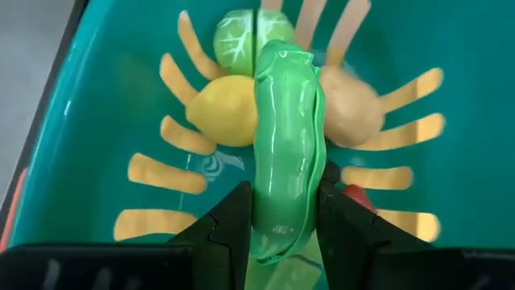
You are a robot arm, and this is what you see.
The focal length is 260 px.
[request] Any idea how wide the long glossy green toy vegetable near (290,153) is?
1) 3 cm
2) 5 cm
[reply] 1
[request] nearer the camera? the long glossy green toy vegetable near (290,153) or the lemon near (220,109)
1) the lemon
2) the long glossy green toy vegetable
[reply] 2
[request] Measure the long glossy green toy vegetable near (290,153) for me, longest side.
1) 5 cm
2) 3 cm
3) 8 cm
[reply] 3
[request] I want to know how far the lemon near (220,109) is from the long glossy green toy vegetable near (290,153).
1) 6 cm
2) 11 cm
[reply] 1
